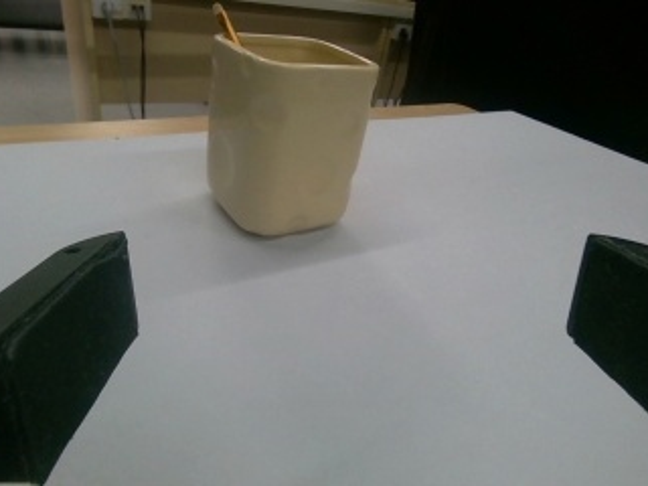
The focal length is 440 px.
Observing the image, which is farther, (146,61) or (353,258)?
(146,61)

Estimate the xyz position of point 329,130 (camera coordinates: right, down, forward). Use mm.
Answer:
(3, -65, 256)

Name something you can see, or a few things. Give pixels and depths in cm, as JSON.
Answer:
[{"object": "cup", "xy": [290, 132], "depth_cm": 24.2}]

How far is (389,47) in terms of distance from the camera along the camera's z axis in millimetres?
1844

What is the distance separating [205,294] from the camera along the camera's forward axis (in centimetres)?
23.3

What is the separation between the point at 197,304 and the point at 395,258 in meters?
0.136

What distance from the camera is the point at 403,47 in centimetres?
187.1

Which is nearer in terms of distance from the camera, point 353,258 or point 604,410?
point 604,410

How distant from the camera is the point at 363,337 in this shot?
0.748ft

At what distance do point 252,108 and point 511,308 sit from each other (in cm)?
19.3

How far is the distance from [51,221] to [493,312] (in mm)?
275

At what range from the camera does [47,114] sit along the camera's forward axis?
2.145 metres

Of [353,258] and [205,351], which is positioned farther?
[353,258]

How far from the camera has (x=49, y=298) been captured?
66mm

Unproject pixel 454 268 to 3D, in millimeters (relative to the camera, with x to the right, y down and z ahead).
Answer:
(87, 17, 298)

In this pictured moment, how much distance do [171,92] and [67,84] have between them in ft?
5.076

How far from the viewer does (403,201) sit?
372mm

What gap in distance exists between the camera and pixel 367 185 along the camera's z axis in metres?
0.387
